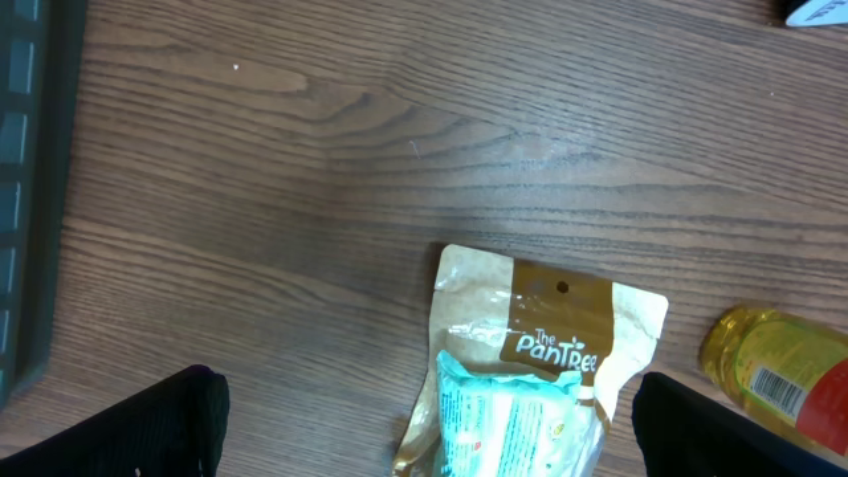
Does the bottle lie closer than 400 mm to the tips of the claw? Yes.
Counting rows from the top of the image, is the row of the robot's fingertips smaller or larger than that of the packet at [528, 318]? Larger.
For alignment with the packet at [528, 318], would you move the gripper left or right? Right.
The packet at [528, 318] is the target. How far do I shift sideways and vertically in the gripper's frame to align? Right by 59 mm / down by 75 mm.
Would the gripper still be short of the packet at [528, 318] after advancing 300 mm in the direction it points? No.
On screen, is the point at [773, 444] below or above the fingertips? Below.
